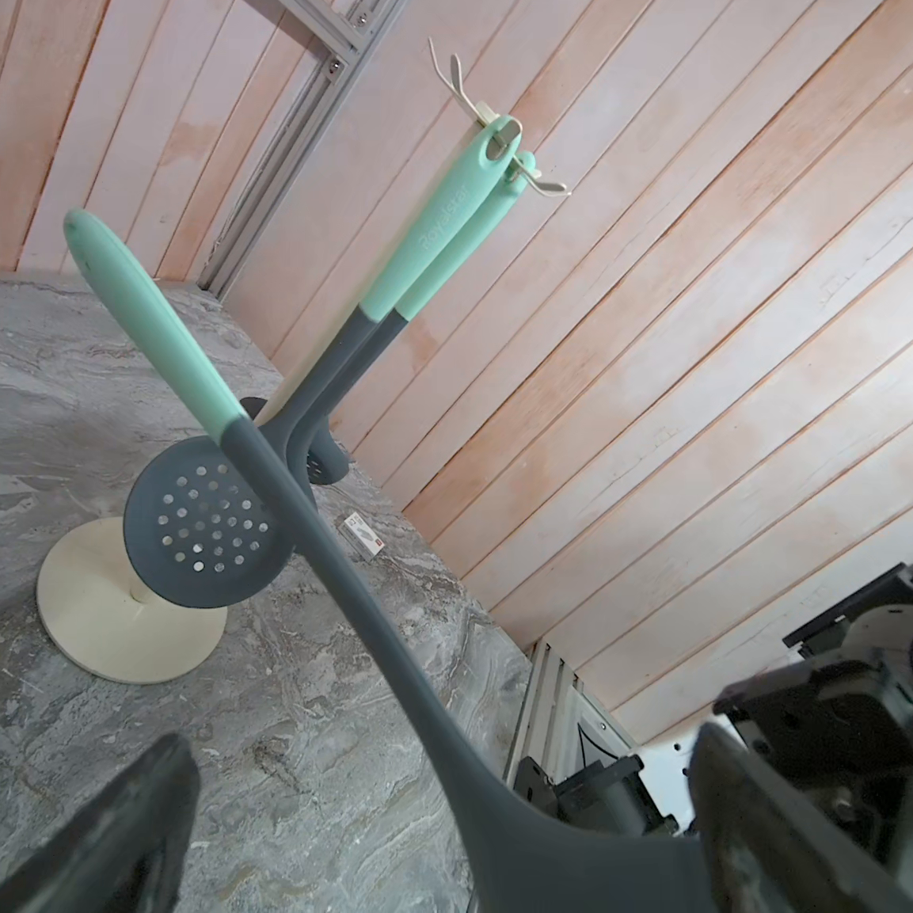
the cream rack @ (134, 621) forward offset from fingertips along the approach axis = 9.5 inches
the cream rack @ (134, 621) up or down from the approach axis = Down
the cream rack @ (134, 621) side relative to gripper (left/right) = Left
